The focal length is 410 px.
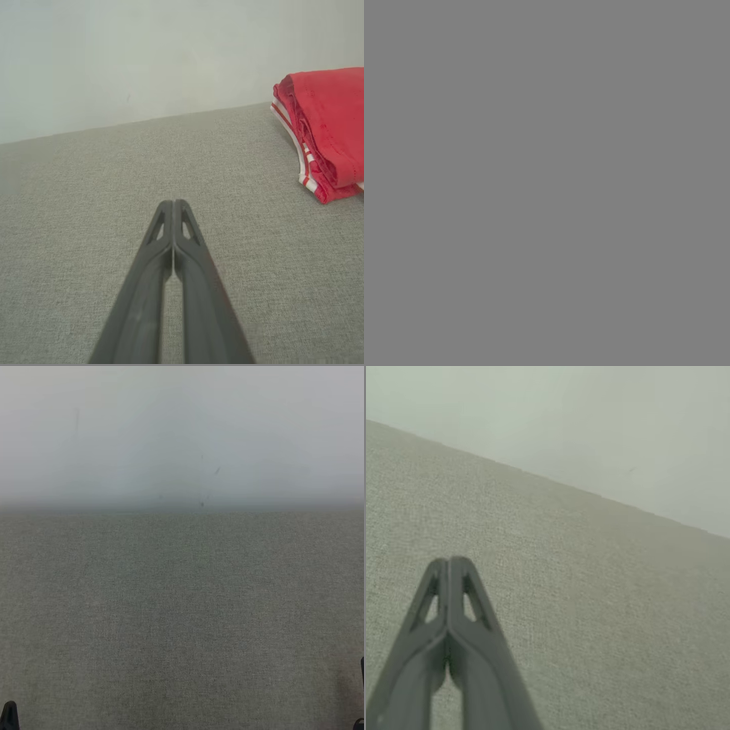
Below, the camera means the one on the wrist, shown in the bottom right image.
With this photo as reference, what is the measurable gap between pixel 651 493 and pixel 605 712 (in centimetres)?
53.6

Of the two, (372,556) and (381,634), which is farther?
(372,556)

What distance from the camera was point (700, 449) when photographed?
2.256ft

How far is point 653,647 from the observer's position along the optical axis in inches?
11.36

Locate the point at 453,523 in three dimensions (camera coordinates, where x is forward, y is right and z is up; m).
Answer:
(0.303, -0.071, 0.019)

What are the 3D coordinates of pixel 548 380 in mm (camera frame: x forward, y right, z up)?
(598, -1, 241)

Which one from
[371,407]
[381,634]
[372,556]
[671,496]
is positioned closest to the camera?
[381,634]

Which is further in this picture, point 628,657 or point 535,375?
point 535,375

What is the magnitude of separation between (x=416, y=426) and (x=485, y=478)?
0.869ft

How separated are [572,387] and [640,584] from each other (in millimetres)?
372

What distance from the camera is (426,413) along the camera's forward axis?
1.940 feet

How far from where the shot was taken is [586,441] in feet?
2.150

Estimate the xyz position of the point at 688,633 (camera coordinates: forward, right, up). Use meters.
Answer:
(0.319, 0.098, -0.062)

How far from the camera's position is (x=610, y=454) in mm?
671

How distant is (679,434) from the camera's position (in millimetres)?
670

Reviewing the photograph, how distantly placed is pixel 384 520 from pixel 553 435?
418 millimetres

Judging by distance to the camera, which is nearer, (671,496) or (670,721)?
(670,721)

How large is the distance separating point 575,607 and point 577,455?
16.62 inches

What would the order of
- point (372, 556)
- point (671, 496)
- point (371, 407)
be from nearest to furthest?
1. point (372, 556)
2. point (371, 407)
3. point (671, 496)

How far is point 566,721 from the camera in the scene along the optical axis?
0.699 ft

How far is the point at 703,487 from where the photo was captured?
723 mm

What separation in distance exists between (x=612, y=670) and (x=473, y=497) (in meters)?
0.185

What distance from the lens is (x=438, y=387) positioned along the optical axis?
1.892 feet
